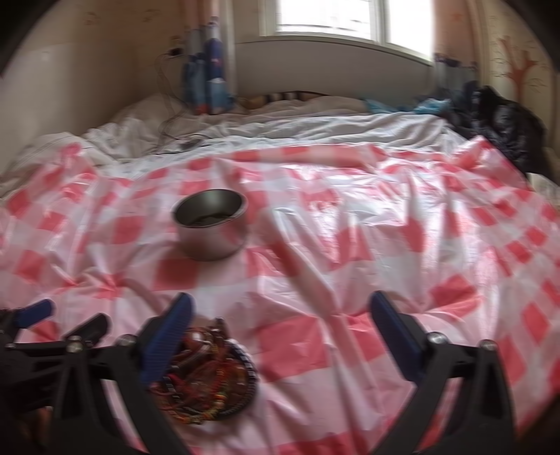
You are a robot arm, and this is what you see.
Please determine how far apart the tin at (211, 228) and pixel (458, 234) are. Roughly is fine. The distance is about 34 centimetres.
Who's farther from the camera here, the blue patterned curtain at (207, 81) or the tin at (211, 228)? The farther one is the blue patterned curtain.
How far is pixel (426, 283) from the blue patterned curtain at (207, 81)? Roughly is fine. Close to 102 centimetres.
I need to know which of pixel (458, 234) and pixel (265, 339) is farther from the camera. My answer is pixel (458, 234).
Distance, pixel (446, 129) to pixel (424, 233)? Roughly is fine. Close to 79 centimetres.
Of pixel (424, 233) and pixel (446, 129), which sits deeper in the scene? Looks like pixel (446, 129).
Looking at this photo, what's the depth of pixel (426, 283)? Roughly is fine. Around 20 centimetres.
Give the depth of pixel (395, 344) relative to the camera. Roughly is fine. The camera is 8 centimetres from pixel (395, 344).
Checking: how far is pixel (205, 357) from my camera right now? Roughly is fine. 14 centimetres, roughly.
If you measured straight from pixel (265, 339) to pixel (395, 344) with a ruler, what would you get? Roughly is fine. 12 centimetres or so.
